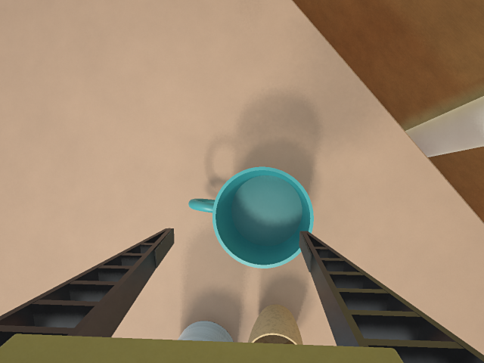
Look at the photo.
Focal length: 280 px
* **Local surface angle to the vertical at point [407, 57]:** 0 degrees
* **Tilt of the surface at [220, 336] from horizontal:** 90 degrees
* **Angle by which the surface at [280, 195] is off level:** 0 degrees
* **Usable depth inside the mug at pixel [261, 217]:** 7.5 centimeters
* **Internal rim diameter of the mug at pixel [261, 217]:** 9.0 centimeters
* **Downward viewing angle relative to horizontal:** 82 degrees
